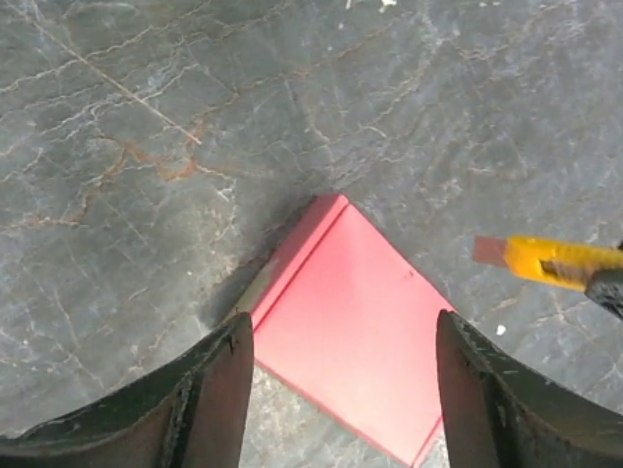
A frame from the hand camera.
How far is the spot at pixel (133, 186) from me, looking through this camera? 23.3 centimetres
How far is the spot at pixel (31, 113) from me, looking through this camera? 21.5 centimetres
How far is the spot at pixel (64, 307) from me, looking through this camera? 22.5 centimetres
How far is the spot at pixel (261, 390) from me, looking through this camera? 26.6 centimetres
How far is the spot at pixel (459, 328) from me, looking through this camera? 12.9 centimetres
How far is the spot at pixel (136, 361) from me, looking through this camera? 23.9 centimetres
